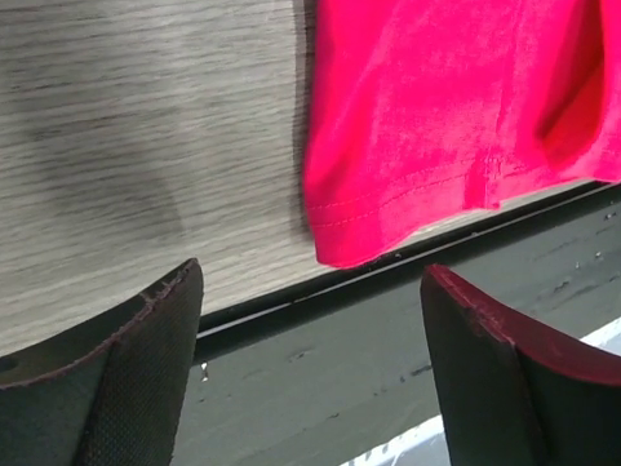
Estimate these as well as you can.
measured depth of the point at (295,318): 7.7 in
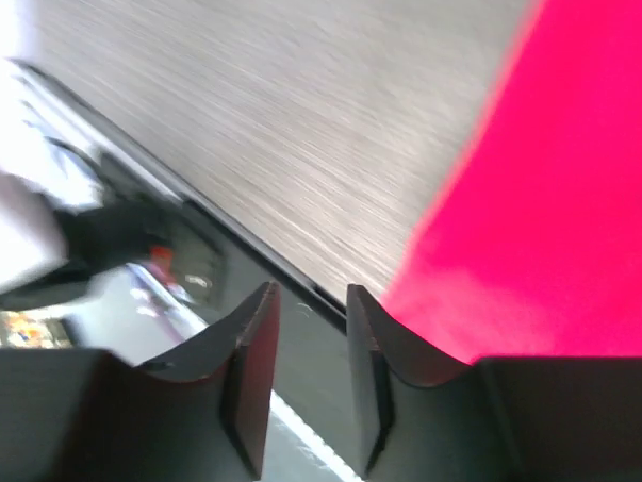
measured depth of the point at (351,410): 11.3 in
